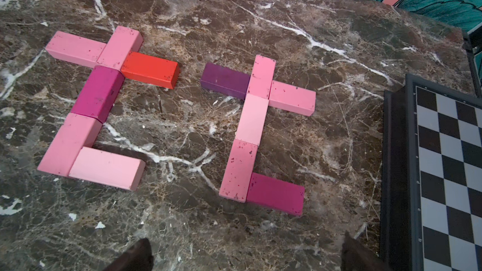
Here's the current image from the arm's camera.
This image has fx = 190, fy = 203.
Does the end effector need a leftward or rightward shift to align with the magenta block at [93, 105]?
To bring the tool in line with the magenta block at [93, 105], nudge it left.
